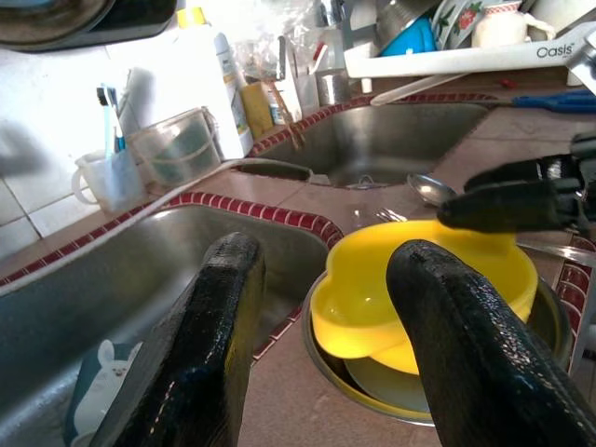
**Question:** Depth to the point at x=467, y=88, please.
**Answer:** 73.0 centimetres

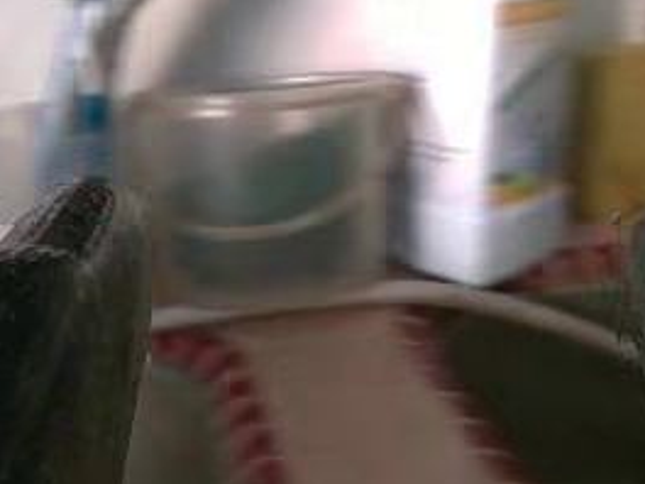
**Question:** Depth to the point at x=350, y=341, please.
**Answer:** 41.4 centimetres

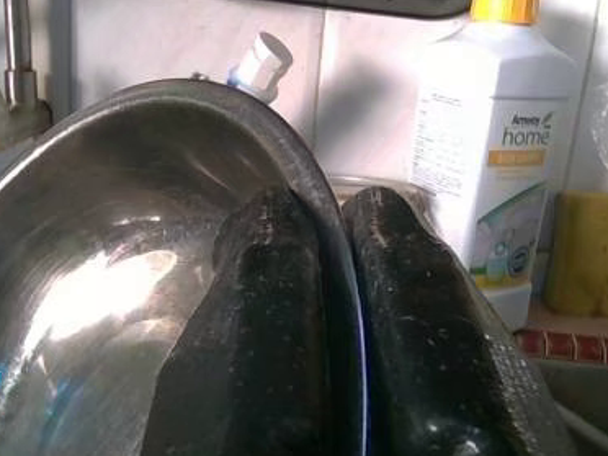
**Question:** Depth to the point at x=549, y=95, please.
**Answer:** 40.5 centimetres

